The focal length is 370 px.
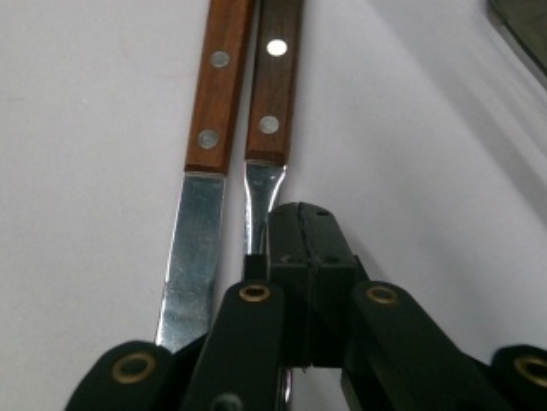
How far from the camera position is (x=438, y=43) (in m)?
0.129

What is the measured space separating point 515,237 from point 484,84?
51 mm

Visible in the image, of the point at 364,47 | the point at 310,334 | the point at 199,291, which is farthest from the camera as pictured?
the point at 364,47

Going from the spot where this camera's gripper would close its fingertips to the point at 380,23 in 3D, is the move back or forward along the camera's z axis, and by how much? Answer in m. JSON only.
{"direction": "forward", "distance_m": 0.018}

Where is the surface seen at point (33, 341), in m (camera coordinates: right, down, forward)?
(-0.068, 0.039, 0.102)

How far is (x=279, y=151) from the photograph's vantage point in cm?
11.0

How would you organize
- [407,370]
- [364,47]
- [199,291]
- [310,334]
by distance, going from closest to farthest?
[407,370], [310,334], [199,291], [364,47]

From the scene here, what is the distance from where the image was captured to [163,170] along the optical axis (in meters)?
0.116

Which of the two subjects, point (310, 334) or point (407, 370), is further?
point (310, 334)

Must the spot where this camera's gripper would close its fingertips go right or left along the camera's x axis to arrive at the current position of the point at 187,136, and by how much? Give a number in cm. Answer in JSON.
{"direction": "left", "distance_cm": 3.2}

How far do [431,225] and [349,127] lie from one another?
3.9 cm

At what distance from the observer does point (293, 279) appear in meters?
0.074

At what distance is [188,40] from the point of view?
0.418 ft

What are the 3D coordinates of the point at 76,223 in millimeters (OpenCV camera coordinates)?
(-60, 6, 111)

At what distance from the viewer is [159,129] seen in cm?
11.9

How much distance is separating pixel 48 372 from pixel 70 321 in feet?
0.047

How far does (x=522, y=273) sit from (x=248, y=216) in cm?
8.2

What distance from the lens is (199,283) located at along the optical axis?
4.20 inches

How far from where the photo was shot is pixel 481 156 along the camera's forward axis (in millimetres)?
120

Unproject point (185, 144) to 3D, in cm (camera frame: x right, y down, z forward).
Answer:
(-2.8, -1.9, 11.8)

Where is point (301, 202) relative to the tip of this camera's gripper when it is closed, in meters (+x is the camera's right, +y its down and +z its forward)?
(0.004, -0.007, 0.003)

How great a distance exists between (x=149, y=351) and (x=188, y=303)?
48mm

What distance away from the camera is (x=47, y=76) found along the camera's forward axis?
0.123m

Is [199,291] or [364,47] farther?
[364,47]

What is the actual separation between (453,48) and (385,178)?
0.178 feet

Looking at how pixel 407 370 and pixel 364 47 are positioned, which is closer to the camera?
pixel 407 370

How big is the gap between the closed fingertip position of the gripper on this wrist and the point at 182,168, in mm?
38
